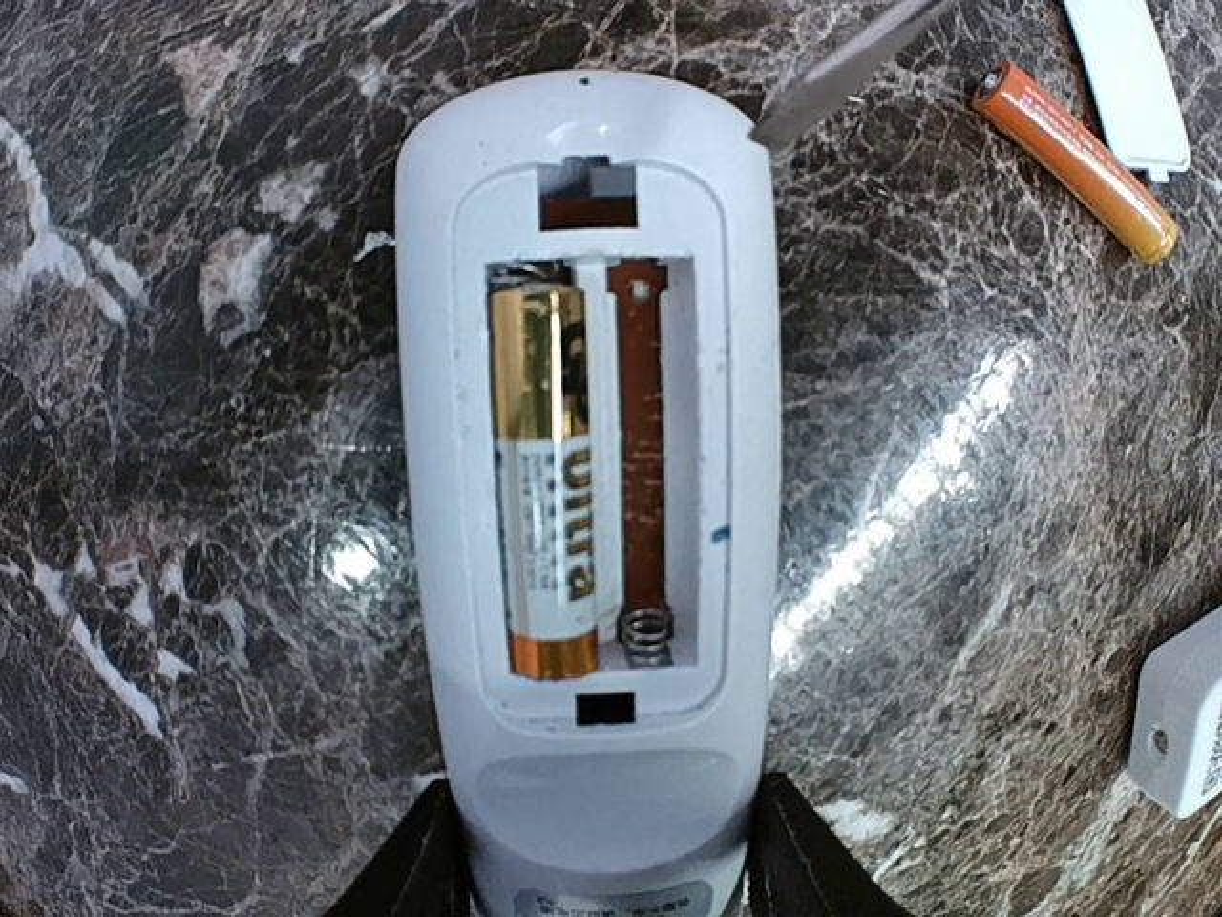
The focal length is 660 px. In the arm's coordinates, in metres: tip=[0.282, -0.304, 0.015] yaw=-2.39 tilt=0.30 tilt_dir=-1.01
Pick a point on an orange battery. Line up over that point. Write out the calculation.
Orange battery: at (1012, 100)
Spot straight below the gripper: (610, 808)
Offset right in the image ≈ 0.063 m
Offset up in the image ≈ 0.108 m
Image right, in the arm's axes = (cos(yaw), sin(yaw)) = (cos(-2.39), sin(-2.39)) = (-0.731, -0.683)
Image up, in the arm's axes = (-sin(yaw), cos(yaw)) = (0.683, -0.731)
Move = offset right × image right + offset up × image up = 0.063 × (-0.731, -0.683) + 0.108 × (0.683, -0.731) = (0.028, -0.122) m
Target = tip + move = (0.282, -0.304) + (0.028, -0.122) = (0.310, -0.426) m
Length of the move = √(0.028² + (-0.122)²) = 0.125 m
Lined up to begin with (within 0.02 m)? 0.125 ≥ 0.02, so no
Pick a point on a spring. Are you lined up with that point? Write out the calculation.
Spring: at (646, 629)
Spot straight below the gripper: (610, 808)
Offset right in the image ≈ 0.004 m
Offset up in the image ≈ 0.035 m
Image right, in the arm's axes = (cos(yaw), sin(yaw)) = (cos(-2.39), sin(-2.39)) = (-0.731, -0.683)
Image up, in the arm's axes = (-sin(yaw), cos(yaw)) = (0.683, -0.731)
Move = offset right × image right + offset up × image up = 0.004 × (-0.731, -0.683) + 0.035 × (0.683, -0.731) = (0.021, -0.028) m
Target = tip + move = (0.282, -0.304) + (0.021, -0.028) = (0.303, -0.332) m
Length of the move = √(0.021² + (-0.028)²) = 0.035 m
Lined up (within 0.02 m)? 0.035 ≥ 0.02, so no
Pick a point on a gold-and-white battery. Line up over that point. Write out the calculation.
Gold-and-white battery: at (537, 319)
Spot straight below the gripper: (610, 808)
Offset right in the image ≈ -0.007 m
Offset up in the image ≈ 0.071 m
Image right, in the arm's axes = (cos(yaw), sin(yaw)) = (cos(-2.39), sin(-2.39)) = (-0.731, -0.683)
Image up, in the arm's axes = (-sin(yaw), cos(yaw)) = (0.683, -0.731)
Move = offset right × image right + offset up × image up = -0.007 × (-0.731, -0.683) + 0.071 × (0.683, -0.731) = (0.054, -0.047) m
Target = tip + move = (0.282, -0.304) + (0.054, -0.047) = (0.336, -0.351) m
Length of the move = √(0.054² + (-0.047)²) = 0.072 m
Lined up to begin with (within 0.02 m)? 0.072 ≥ 0.02, so no
